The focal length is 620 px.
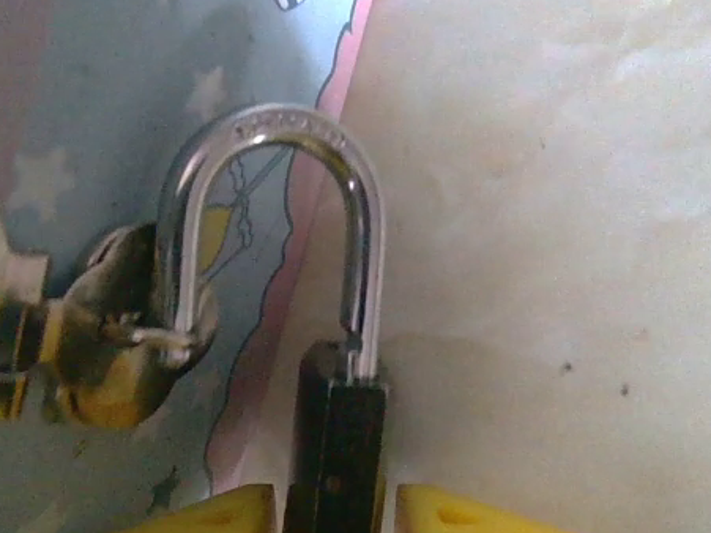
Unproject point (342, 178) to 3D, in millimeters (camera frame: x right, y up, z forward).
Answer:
(-2, 11, 77)

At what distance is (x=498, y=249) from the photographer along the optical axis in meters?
0.094

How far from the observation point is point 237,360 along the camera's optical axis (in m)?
0.093

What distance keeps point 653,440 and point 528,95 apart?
5.2 centimetres

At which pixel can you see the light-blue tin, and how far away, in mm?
[144,40], 59 mm

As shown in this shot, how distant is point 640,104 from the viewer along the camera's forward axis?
8.8cm

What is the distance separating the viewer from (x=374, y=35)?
0.333 feet

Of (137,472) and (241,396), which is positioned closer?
(137,472)

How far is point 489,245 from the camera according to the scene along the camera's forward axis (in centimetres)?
9.5

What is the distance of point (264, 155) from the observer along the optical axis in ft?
0.275

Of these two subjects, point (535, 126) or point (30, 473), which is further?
point (535, 126)

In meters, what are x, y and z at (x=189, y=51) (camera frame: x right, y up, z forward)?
(-0.018, 0.023, 0.065)

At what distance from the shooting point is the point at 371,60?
10.2 cm

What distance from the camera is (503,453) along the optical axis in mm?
94

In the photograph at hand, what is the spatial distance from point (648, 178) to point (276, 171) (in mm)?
52

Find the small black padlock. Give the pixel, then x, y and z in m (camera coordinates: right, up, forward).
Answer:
(335, 483), at (-0.003, -0.027, 0.077)

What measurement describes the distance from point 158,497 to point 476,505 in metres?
0.043

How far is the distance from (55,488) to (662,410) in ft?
0.255
